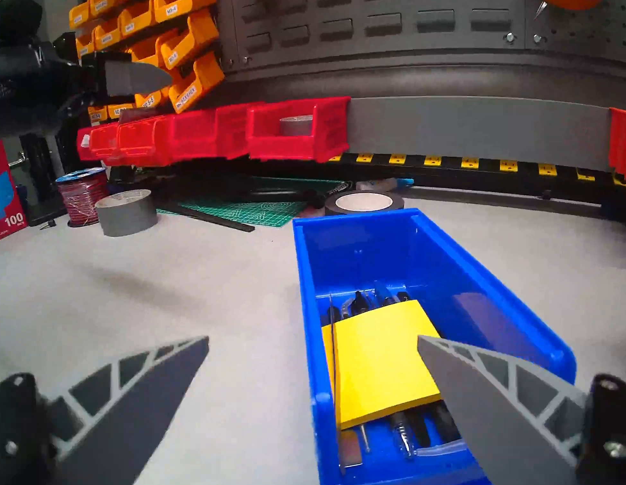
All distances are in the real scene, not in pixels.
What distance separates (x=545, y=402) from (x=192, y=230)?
46.3 cm

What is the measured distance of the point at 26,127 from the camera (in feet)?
0.623

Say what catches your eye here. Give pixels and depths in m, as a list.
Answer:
- blue bin (468, 317): 0.169 m

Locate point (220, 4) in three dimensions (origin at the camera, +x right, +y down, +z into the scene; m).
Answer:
(-0.165, -0.427, 0.513)

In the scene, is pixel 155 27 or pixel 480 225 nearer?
pixel 480 225

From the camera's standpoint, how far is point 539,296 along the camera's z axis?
0.843 ft

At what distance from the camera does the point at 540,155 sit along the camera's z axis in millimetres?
382

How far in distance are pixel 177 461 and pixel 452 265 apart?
19.4cm

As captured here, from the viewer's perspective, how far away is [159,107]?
583 millimetres

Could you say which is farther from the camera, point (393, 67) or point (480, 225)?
point (393, 67)

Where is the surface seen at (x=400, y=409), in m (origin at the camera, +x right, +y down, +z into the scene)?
(0.047, 0.089, 0.157)

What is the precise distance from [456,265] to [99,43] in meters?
0.794

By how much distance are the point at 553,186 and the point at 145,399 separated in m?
0.615

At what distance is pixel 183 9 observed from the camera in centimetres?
46.1

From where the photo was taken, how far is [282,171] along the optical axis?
2.257ft

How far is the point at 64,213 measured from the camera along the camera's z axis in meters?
0.597

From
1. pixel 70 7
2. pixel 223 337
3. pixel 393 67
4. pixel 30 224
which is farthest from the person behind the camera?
pixel 70 7

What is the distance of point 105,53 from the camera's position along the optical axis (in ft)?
0.655
